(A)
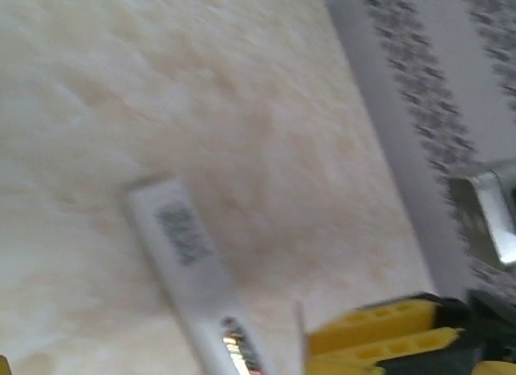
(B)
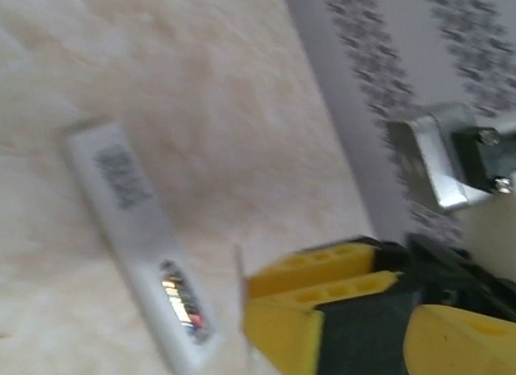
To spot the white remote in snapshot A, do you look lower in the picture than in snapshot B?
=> Yes.
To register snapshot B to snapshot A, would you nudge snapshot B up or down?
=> Down.
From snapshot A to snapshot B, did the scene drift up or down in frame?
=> Up.
